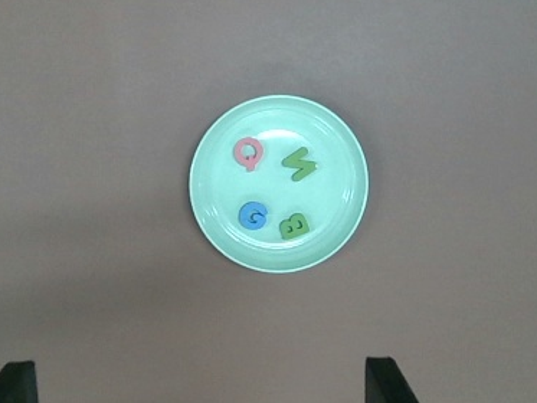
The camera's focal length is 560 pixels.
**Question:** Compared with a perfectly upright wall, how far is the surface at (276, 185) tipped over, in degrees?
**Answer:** 89

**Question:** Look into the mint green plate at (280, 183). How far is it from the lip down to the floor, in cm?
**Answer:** 2.0

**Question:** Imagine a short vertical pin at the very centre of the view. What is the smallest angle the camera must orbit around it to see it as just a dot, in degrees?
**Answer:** 10

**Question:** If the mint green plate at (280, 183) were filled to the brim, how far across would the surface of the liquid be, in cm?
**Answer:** 18.4

